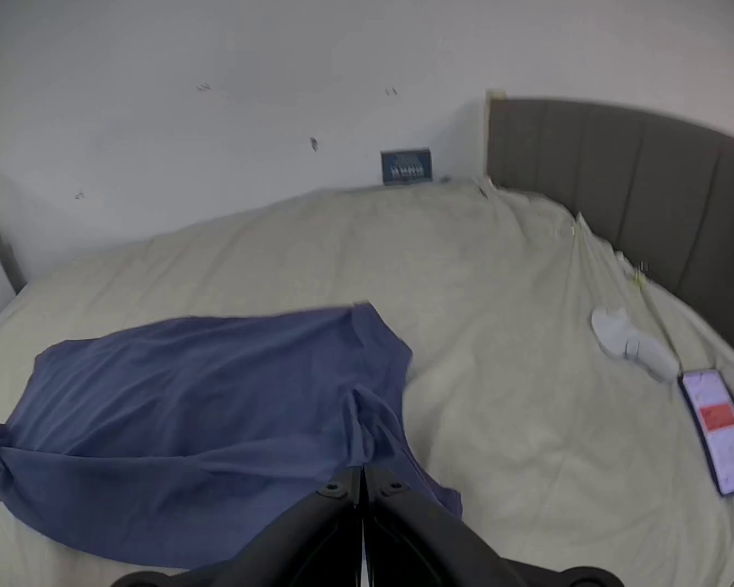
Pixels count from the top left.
Query: Pixel x=345, y=178: how much farther than pixel x=319, y=395? Answer in a sentence.
Result: In this image, pixel x=345, y=178 is behind pixel x=319, y=395 by roughly 77.2 cm.
Query: What depth would a depth sensor at the camera report for pixel x=346, y=434? Answer in a sentence.
Result: The image puts pixel x=346, y=434 at a depth of 25.4 cm.
Query: How far away from the viewer does pixel x=632, y=216 sit? Answer in a sentence.
Result: The z-distance from the camera to pixel x=632, y=216 is 41.1 cm.
Query: For the log: distance between pixel x=319, y=395 and pixel x=525, y=558? Answer in a sentence.
Result: Between pixel x=319, y=395 and pixel x=525, y=558, the distance is 23.4 cm.
Query: Range to pixel x=535, y=231? Answer in a sentence.
Result: Pixel x=535, y=231 appears at a camera distance of 56.1 cm.
